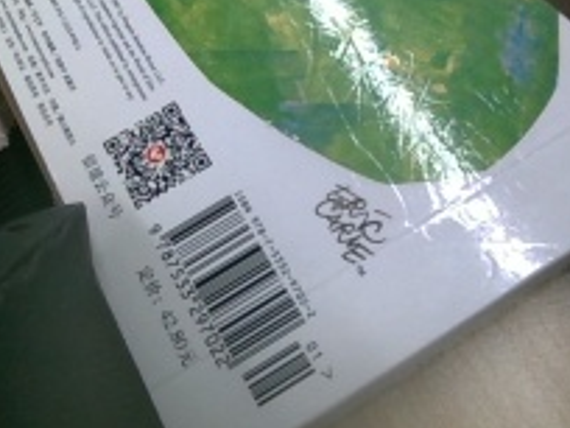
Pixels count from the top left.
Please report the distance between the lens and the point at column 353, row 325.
10.2 cm.
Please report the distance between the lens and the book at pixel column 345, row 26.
11.2 cm.
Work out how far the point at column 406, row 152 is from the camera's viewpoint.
11.2 cm.
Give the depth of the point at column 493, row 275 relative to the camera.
9.8 cm.
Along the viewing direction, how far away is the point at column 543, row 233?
9.6 cm.
